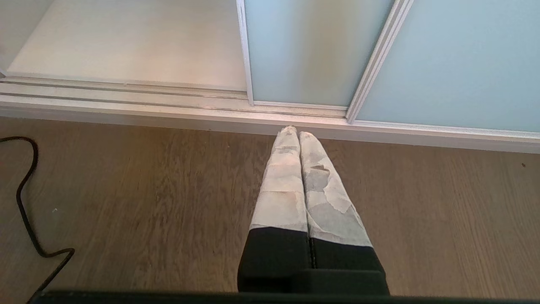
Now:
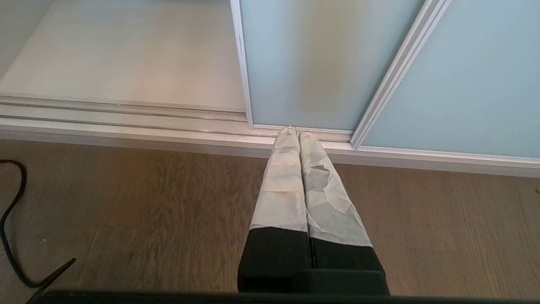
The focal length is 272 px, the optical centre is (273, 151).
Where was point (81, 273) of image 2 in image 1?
[90, 240]
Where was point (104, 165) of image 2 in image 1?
[111, 141]
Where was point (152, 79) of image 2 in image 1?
[156, 60]
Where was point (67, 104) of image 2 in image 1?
[76, 84]
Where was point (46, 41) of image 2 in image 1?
[55, 25]
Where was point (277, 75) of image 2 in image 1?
[276, 48]
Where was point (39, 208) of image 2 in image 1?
[50, 181]
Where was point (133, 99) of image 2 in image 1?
[139, 78]
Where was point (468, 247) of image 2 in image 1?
[458, 216]
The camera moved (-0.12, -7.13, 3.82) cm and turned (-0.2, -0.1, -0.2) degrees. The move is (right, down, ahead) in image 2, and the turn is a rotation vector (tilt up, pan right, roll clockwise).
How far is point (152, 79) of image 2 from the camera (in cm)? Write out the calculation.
In image 1: (156, 60)
Lens distortion: small
Corrected for the turn = (156, 60) rotated by (0.2, 0.1, 0.2) degrees = (157, 59)
Parallax in y = 59 - 79 = -20 px
Pixels from centre = 59 - 151 = -92 px
Depth = (focal length * move down - pixels from centre * move ahead) / parallax = (272 * (-7.13) - (-92) * 3.82) / (-20) = (-1939.36 - (-351.44)) / (-20) = -1587.92 / (-20) = 79.4 cm
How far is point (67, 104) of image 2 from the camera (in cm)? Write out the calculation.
In image 1: (76, 84)
Lens distortion: small
Corrected for the turn = (76, 84) rotated by (0.2, 0.1, 0.2) degrees = (77, 82)
Parallax in y = 82 - 104 = -22 px
Pixels from centre = 82 - 151 = -69 px
Depth = (focal length * move down - pixels from centre * move ahead) / parallax = (272 * (-7.13) - (-69) * 3.82) / (-22) = (-1939.36 - (-263.58)) / (-22) = -1675.78 / (-22) = 76.2 cm
